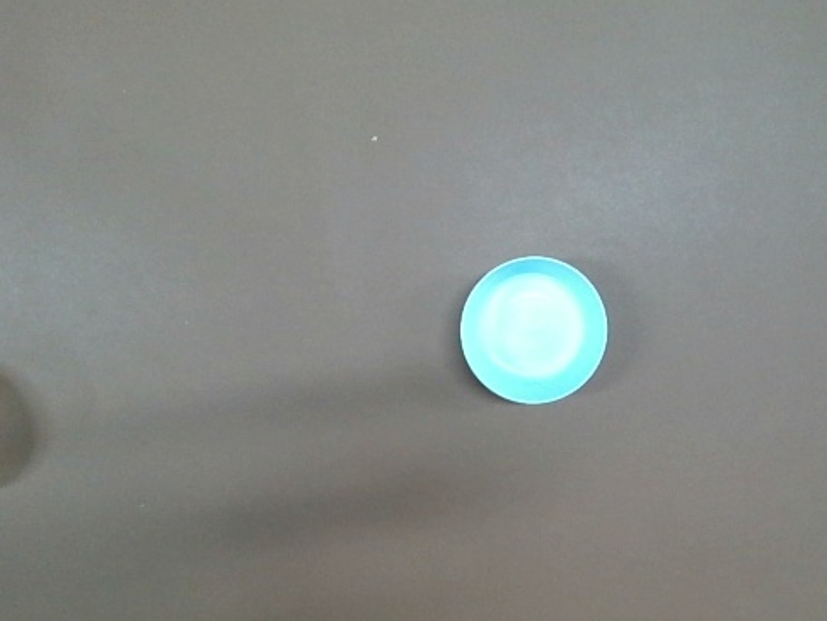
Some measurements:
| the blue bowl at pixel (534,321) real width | 124 millimetres |
